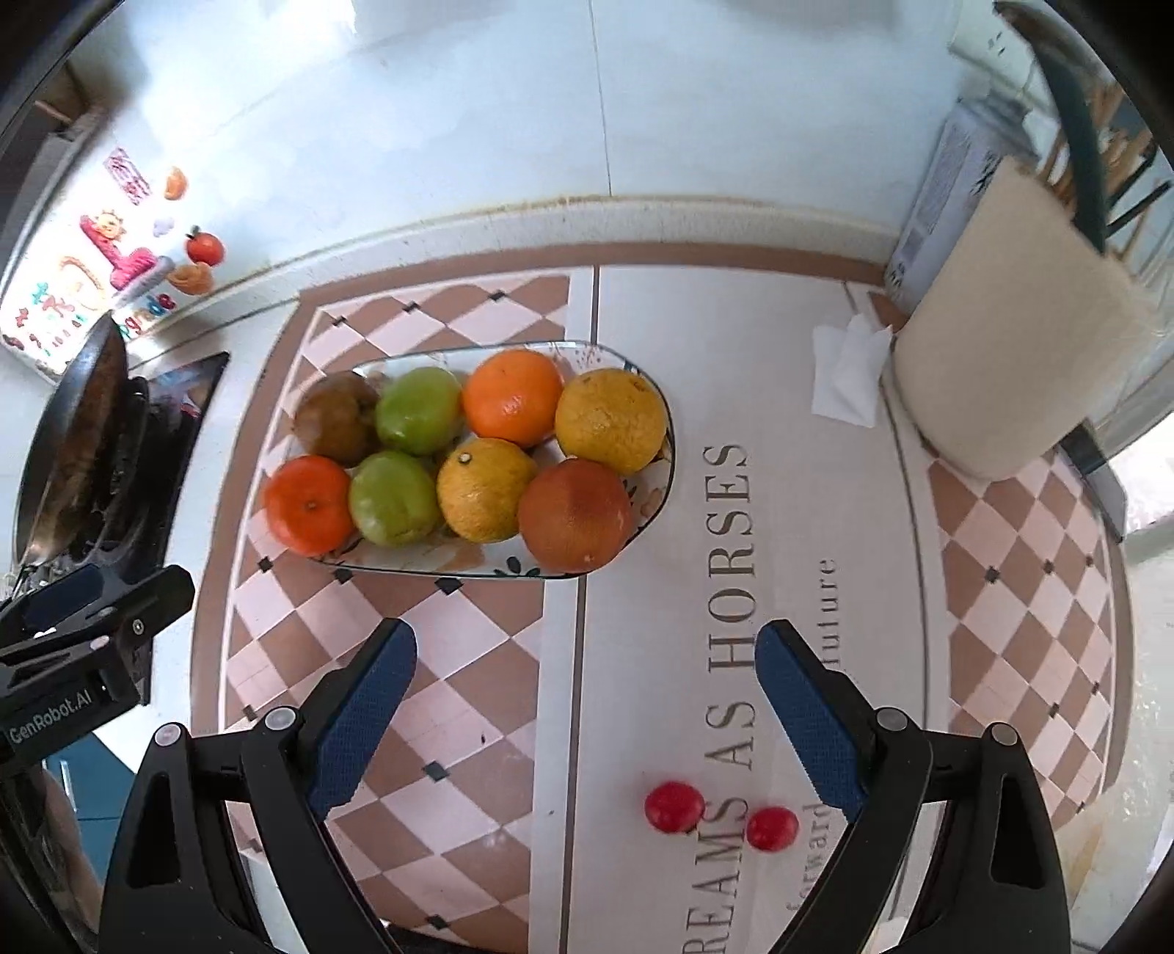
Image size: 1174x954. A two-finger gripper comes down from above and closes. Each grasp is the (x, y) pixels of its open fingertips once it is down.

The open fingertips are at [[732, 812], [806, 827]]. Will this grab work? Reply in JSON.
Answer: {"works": true}

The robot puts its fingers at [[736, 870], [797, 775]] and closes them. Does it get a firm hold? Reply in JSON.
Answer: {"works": true}

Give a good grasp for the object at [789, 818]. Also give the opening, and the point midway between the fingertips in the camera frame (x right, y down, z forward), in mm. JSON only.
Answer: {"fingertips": [[733, 852], [803, 796]], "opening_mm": 51, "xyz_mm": [106, 187, 193]}

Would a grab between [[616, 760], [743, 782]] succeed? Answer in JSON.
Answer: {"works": false, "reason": "slips"}

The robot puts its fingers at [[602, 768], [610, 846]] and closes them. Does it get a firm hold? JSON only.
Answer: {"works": false, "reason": "misses"}

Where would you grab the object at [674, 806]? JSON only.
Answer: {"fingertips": [[627, 815], [719, 788]]}

